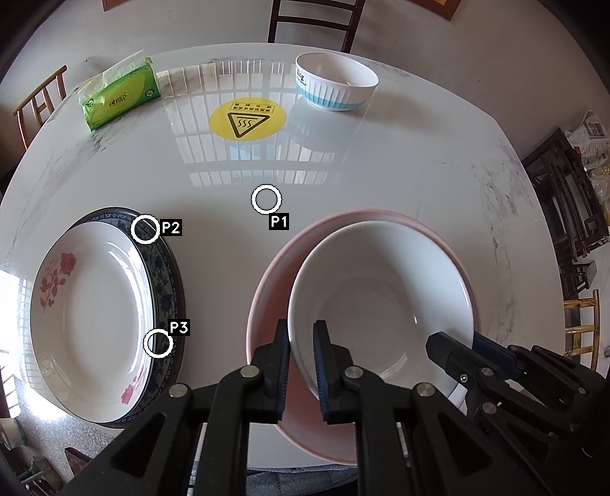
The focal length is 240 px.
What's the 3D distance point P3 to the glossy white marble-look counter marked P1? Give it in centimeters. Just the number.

16.1

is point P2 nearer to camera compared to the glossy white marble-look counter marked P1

Yes

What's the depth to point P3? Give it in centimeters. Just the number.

13.4

